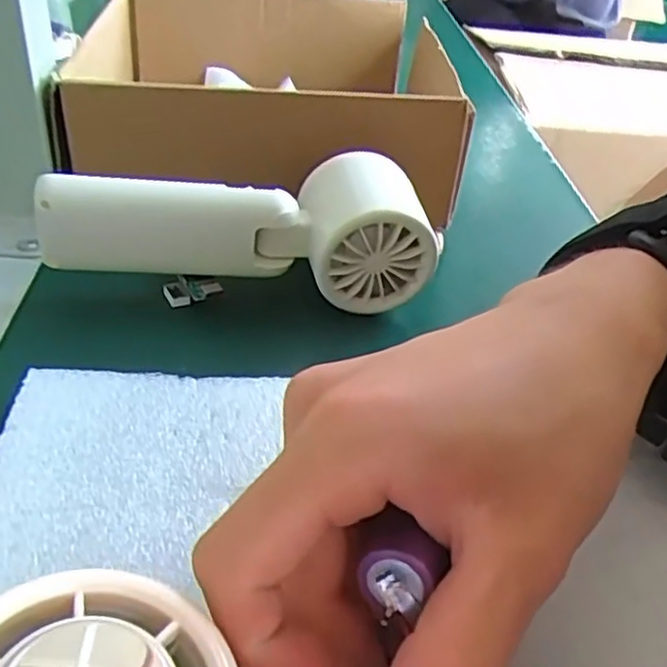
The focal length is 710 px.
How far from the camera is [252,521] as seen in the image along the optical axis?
5.61 inches

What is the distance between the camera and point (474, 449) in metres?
0.148

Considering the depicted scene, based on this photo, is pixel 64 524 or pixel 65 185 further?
pixel 65 185

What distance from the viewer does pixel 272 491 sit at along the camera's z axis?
0.145 meters

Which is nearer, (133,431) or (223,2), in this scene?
(133,431)

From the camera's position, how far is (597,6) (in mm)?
1194

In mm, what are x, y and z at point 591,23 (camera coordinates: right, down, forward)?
(432, -518, 1187)

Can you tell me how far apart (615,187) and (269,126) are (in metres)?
0.629

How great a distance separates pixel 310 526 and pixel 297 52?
47.0 cm

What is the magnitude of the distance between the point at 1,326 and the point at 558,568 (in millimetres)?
248

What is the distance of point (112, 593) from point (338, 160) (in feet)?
0.749

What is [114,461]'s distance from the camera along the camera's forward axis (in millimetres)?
230

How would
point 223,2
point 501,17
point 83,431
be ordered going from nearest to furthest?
point 83,431 < point 223,2 < point 501,17

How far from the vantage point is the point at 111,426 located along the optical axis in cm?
24.1

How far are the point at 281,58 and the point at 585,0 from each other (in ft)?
2.808

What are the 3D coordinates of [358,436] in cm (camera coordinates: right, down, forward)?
(0.5, 2.1, 14.4)

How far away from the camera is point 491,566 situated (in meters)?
0.146

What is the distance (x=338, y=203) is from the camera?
0.311 metres

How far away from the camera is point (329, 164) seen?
322mm

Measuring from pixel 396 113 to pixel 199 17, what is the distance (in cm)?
23.6

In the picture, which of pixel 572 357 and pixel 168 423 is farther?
pixel 168 423

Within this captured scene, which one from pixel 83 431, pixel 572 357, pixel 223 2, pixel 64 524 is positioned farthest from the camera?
pixel 223 2

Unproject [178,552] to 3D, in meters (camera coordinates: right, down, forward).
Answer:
(-0.045, 0.064, 0.208)
